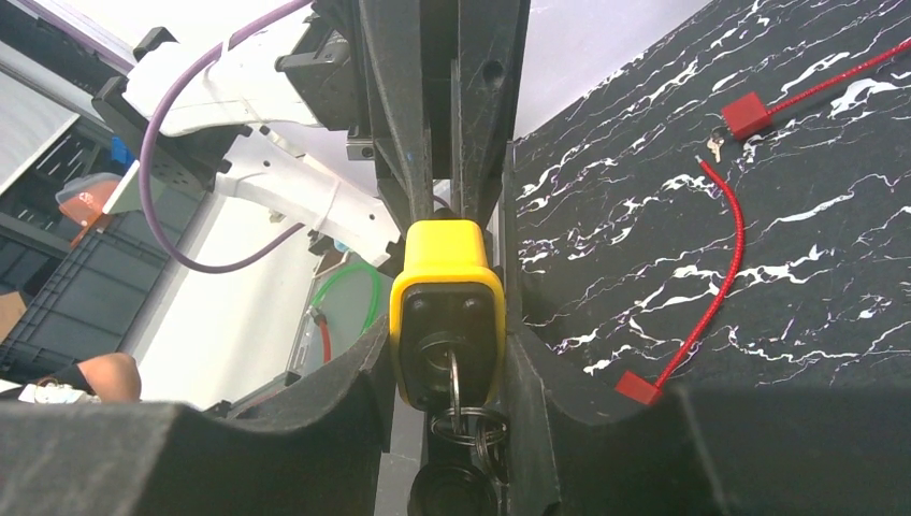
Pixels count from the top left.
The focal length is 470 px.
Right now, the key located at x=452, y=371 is 3 centimeters from the gripper tips.
